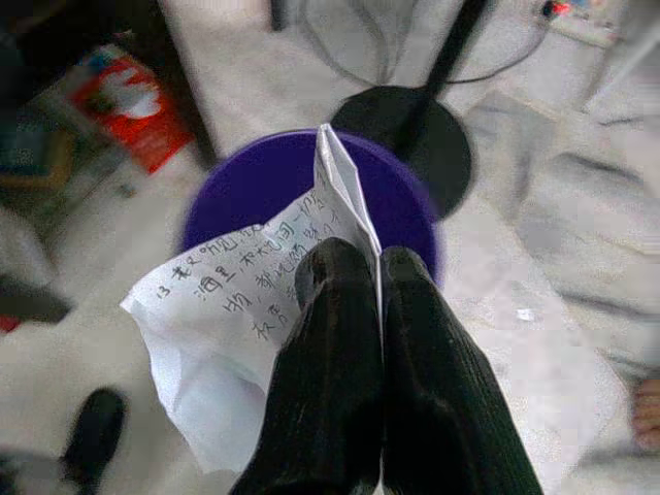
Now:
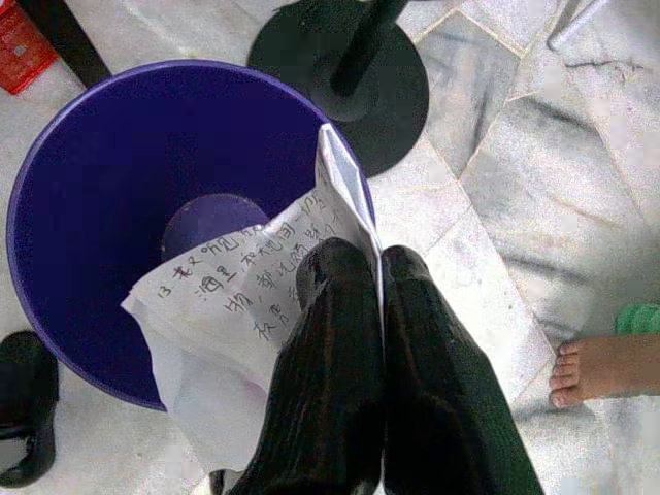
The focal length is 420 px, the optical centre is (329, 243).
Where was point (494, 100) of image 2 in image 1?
[536, 157]
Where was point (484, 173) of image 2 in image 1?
[534, 220]
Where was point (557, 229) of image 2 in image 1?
[612, 267]
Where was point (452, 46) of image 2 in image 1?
[493, 117]
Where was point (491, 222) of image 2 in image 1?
[545, 263]
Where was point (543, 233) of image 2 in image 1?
[599, 272]
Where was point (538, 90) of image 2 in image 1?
[576, 146]
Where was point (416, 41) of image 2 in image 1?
[461, 115]
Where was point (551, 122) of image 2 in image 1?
[592, 172]
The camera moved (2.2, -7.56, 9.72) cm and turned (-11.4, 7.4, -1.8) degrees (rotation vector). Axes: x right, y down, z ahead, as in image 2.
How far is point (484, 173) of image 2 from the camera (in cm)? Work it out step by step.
Same point in image 1: (534, 220)
Lens distortion: small
With the camera's turn undone = (534, 220) rotated by (11.4, -7.4, 1.8) degrees = (477, 143)
Disparity in y = 143 - 173 = -30 px
Pixels from centre = 143 - 243 = -100 px
Depth = (focal length * move down - pixels from centre * move ahead) / disparity = (420 * (-7.56) - (-100) * 9.72) / (-30) = (-3175.2 - (-972)) / (-30) = -2203.2 / (-30) = 73.4 cm
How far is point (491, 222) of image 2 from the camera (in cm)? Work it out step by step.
Same point in image 1: (545, 263)
Lens distortion: small
With the camera's turn undone = (545, 263) rotated by (11.4, -7.4, 1.8) degrees = (482, 186)
Disparity in y = 186 - 222 = -36 px
Pixels from centre = 186 - 243 = -57 px
Depth = (focal length * move down - pixels from centre * move ahead) / disparity = (420 * (-7.56) - (-57) * 9.72) / (-36) = (-3175.2 - (-554.04)) / (-36) = -2621.16 / (-36) = 72.8 cm
